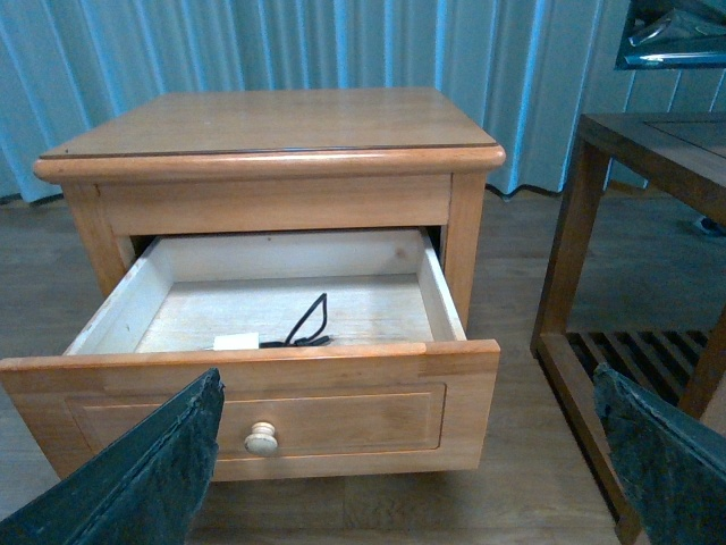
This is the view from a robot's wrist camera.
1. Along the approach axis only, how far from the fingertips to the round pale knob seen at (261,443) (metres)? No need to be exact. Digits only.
0.16
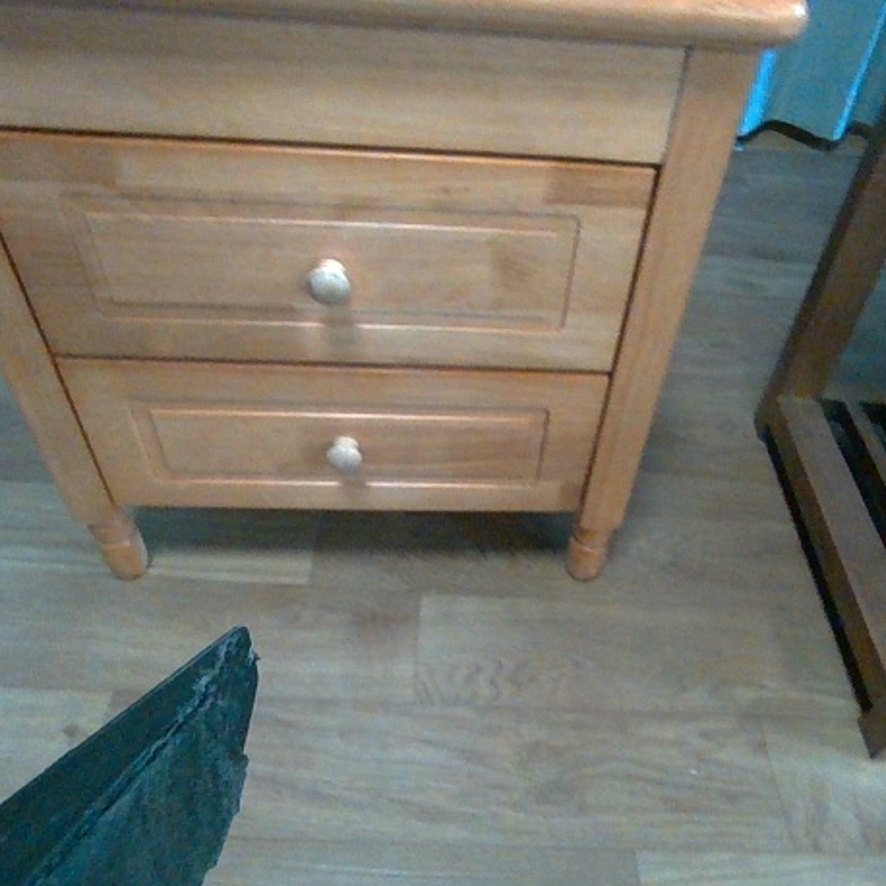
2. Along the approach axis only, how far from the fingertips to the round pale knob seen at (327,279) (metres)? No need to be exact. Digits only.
0.36
